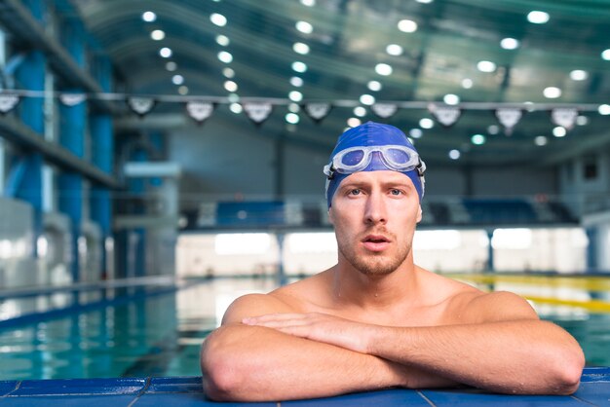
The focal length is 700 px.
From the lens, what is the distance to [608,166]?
33000 millimetres

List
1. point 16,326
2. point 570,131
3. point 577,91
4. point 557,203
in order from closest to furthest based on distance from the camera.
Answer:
1. point 16,326
2. point 577,91
3. point 570,131
4. point 557,203

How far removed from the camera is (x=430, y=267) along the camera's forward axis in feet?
126

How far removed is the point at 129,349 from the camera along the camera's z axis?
6355 mm

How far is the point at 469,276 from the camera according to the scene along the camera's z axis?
27.6m

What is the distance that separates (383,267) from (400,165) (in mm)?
295

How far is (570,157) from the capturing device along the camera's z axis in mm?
34906

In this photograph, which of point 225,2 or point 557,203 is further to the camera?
point 557,203

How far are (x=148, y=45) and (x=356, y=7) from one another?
13.3 m

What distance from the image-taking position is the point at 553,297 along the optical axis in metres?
12.6

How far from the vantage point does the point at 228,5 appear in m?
20.5

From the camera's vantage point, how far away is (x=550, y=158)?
36.4m

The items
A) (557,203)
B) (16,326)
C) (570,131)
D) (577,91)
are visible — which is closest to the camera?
(16,326)

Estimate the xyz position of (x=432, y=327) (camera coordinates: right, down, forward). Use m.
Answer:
(0.35, 0.34, 1.92)

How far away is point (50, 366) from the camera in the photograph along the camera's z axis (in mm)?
5215

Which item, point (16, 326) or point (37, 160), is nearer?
point (16, 326)

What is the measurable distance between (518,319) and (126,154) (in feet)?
114

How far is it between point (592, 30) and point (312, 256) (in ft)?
81.9

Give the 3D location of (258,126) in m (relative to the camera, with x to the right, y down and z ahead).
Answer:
(-0.80, -1.35, 12.16)

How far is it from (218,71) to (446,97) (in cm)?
1031

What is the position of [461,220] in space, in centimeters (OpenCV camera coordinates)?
(848, 92, 3791)

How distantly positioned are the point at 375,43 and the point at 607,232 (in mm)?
17471
